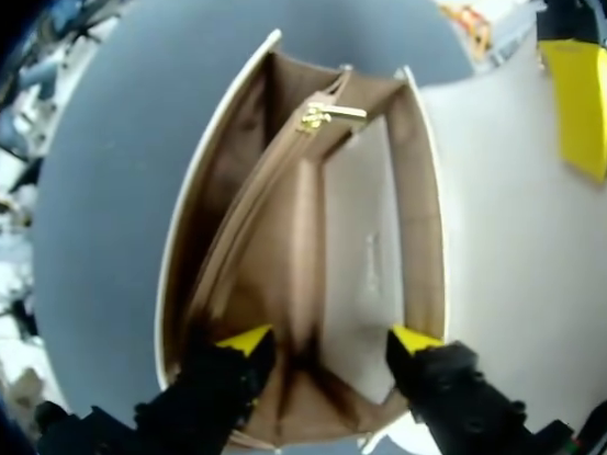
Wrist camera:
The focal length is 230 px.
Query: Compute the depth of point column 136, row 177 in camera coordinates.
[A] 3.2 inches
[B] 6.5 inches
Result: [B] 6.5 inches
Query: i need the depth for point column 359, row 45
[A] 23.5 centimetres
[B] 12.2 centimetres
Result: [A] 23.5 centimetres
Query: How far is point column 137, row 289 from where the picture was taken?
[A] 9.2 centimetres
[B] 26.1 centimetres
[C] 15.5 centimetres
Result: [C] 15.5 centimetres
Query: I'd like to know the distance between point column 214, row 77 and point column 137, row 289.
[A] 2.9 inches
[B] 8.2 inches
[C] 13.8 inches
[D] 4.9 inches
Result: [B] 8.2 inches
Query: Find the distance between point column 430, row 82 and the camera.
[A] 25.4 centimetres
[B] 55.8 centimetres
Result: [A] 25.4 centimetres
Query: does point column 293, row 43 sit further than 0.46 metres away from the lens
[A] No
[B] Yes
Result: [A] No
